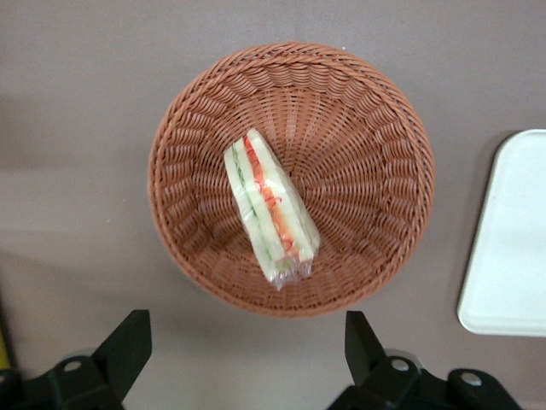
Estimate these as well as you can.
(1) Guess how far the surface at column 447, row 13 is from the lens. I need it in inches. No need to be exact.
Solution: The depth is 13 inches.
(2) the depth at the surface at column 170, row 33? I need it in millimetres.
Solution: The depth is 343 millimetres.
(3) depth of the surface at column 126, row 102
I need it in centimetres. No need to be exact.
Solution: Around 37 centimetres.
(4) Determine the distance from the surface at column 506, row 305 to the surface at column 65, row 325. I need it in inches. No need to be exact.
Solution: I'd say 24 inches.
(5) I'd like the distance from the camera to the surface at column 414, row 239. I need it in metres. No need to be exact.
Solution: The depth is 0.35 metres.
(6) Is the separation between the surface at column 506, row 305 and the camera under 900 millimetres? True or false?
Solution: True.
